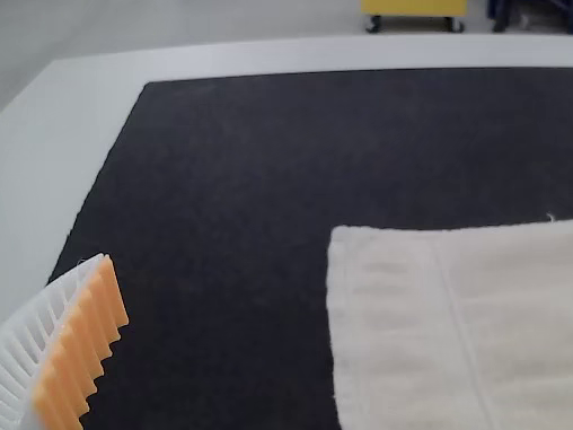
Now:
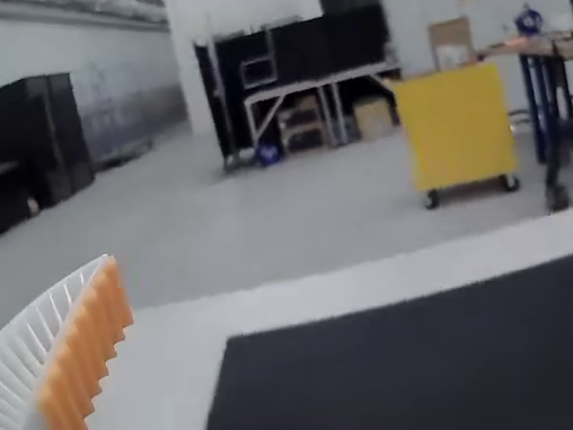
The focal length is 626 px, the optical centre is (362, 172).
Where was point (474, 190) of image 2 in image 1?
[417, 25]
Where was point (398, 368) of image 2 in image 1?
[311, 128]
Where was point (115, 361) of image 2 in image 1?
[24, 101]
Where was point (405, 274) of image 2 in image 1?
[335, 51]
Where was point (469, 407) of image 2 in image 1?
[381, 177]
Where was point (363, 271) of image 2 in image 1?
[293, 42]
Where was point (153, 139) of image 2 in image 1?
out of view
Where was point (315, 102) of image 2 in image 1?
out of view
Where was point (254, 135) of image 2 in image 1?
out of view
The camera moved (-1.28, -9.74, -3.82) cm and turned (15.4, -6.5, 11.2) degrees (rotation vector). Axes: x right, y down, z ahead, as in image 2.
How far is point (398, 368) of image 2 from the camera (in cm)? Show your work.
In image 1: (311, 128)
Lens distortion: too large to triangulate
Depth by eye ≈ 73.7 cm
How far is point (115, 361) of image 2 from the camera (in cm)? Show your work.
In image 1: (24, 101)
Lens distortion: too large to triangulate
Depth by eye ≈ 90.7 cm
